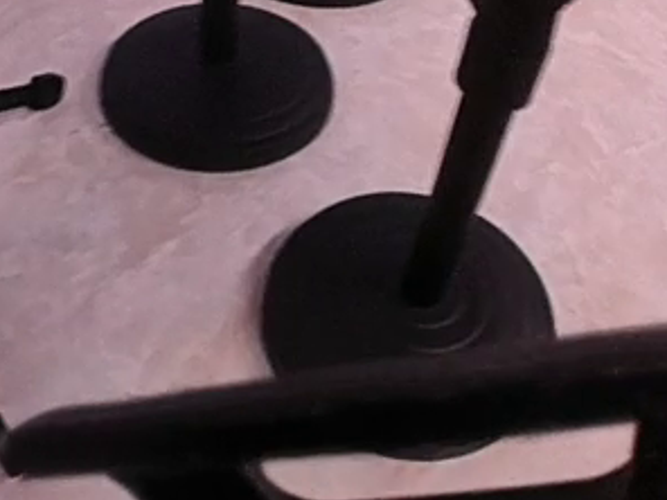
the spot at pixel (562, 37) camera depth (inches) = 17
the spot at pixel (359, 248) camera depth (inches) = 12
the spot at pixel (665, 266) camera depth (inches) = 13
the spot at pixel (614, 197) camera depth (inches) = 14
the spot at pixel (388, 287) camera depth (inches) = 11
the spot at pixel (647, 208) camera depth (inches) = 14
